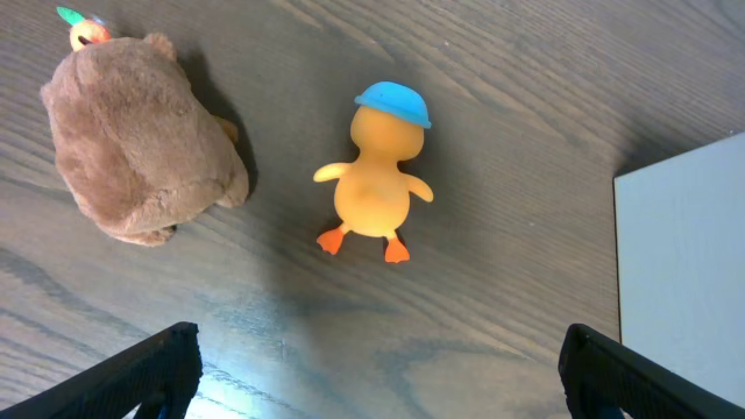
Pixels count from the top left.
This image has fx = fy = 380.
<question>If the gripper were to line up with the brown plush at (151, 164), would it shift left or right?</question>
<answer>Left</answer>
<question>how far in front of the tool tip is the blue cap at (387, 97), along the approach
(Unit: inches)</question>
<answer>7.0 in</answer>
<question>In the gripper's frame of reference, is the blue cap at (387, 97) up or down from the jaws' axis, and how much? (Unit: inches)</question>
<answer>Up by 1.2 in</answer>
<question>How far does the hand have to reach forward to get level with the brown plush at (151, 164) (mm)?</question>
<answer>99 mm</answer>
